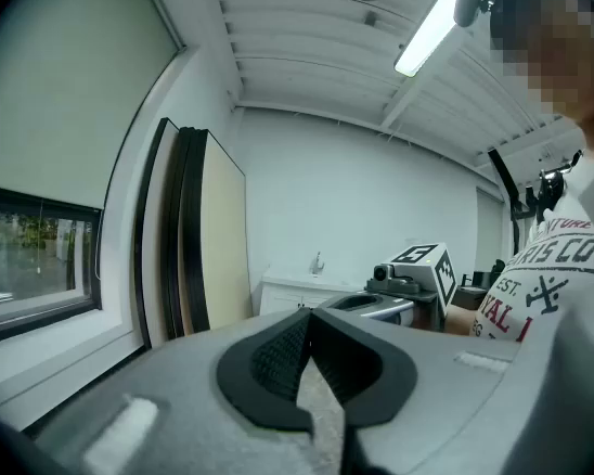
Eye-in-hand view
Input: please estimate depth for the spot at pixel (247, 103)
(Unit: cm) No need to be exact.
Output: About 163 cm
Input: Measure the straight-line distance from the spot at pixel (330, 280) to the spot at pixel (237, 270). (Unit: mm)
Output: About 840 mm
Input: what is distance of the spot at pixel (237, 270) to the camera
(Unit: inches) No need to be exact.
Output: About 55 in
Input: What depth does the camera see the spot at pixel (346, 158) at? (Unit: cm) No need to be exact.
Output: About 176 cm
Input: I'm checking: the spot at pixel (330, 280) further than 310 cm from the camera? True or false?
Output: False
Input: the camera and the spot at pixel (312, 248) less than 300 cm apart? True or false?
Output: True
